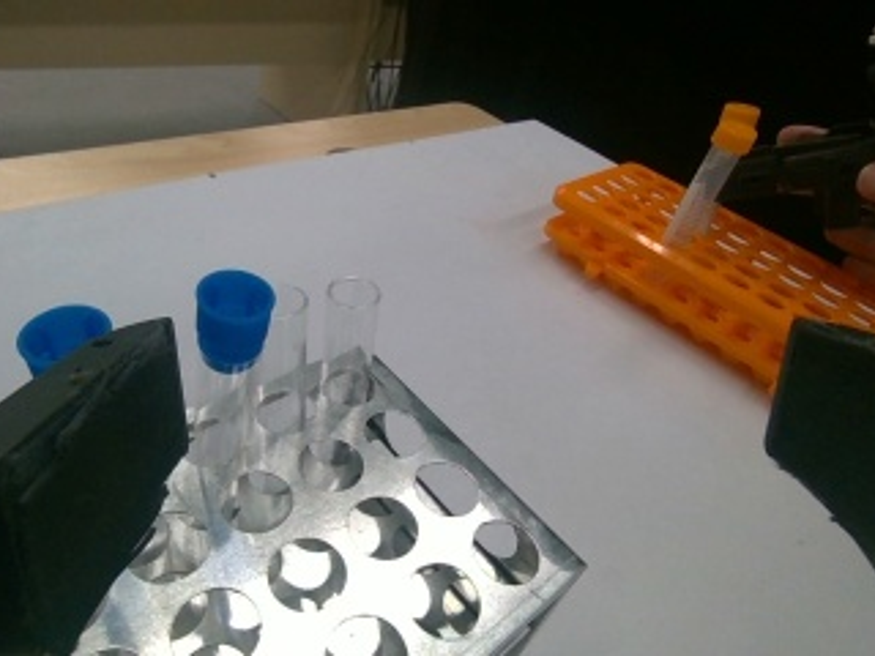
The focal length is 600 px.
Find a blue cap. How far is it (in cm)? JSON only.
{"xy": [233, 293], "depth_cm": 12.8}
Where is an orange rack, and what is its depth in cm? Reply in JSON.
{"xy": [728, 285], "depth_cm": 35.7}
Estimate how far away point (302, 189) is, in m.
0.435
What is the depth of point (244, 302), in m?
0.128
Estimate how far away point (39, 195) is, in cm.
39.4
